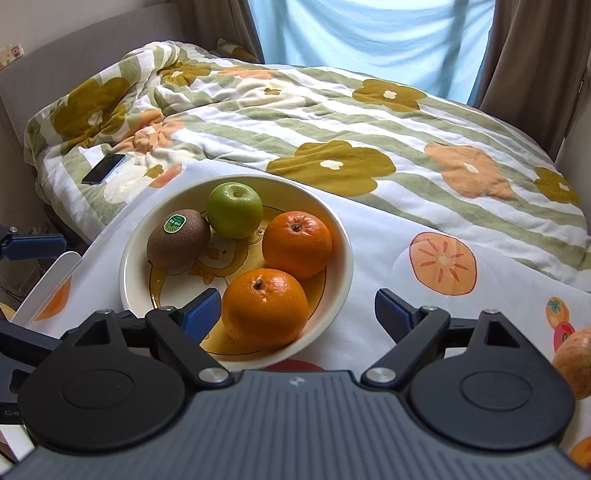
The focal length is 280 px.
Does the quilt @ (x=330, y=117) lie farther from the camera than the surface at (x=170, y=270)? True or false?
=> True
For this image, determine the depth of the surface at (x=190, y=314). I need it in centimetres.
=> 10.4 cm
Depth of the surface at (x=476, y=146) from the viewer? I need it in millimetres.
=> 760 mm
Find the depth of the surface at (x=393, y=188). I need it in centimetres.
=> 58.3 cm
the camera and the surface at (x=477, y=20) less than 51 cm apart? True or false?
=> False
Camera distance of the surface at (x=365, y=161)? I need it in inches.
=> 26.2 in
